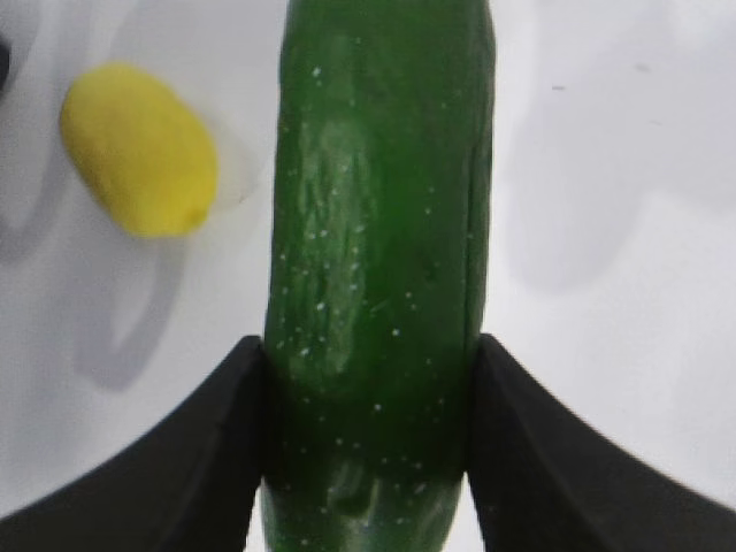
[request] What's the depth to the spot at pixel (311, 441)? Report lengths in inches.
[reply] Approximately 4.0 inches.
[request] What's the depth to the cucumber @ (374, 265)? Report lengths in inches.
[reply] Approximately 3.8 inches.
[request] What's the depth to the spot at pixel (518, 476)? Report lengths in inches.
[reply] Approximately 3.2 inches.
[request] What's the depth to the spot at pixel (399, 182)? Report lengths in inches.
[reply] Approximately 3.8 inches.
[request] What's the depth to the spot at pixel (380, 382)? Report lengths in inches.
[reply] Approximately 3.8 inches.
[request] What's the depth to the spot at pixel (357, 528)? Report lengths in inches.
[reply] Approximately 4.0 inches.
